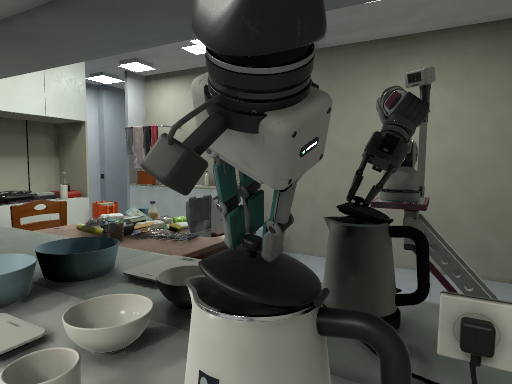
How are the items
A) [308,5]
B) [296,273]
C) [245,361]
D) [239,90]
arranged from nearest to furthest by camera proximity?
[308,5], [239,90], [245,361], [296,273]

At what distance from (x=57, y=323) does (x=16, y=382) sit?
326 millimetres

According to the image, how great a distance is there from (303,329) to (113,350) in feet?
1.45

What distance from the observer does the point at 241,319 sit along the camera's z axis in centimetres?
26.4

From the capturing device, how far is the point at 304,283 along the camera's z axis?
29.8 centimetres

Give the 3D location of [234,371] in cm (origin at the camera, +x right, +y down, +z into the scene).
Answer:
(-1.7, 13.9, 26.4)

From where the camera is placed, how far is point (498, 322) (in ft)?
1.38

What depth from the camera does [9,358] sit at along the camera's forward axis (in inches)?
22.70

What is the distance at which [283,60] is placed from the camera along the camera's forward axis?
177mm

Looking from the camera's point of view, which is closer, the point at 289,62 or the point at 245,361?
the point at 289,62

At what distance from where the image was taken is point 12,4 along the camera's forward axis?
82.7 cm

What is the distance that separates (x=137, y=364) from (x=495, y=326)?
52.4 centimetres

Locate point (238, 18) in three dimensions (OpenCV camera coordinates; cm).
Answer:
(-0.8, -7.8, 15.4)

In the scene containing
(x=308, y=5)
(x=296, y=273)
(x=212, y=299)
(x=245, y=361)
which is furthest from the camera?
(x=212, y=299)

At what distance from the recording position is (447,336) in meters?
0.45

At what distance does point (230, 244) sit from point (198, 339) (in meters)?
0.09

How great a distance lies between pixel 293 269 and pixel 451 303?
263 millimetres

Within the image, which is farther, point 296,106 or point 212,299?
point 212,299

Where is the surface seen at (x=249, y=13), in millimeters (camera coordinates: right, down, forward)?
(-3, -79, 152)

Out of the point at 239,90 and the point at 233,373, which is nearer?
the point at 239,90

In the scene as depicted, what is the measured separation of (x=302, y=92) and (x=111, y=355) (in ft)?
1.92

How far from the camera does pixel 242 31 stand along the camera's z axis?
0.16m

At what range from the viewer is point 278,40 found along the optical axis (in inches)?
6.47
